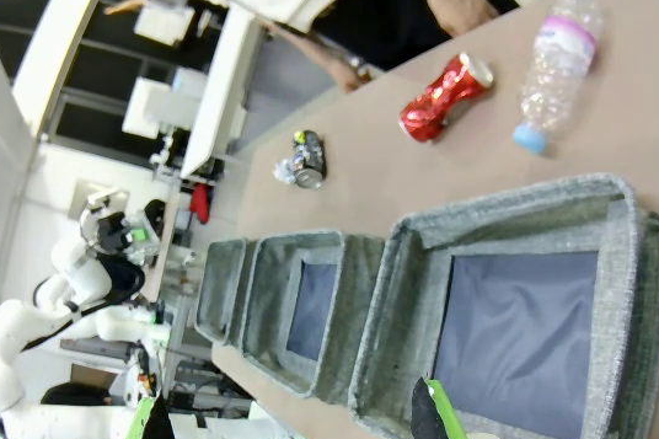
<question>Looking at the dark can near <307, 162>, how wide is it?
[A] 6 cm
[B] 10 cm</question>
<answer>[A]</answer>
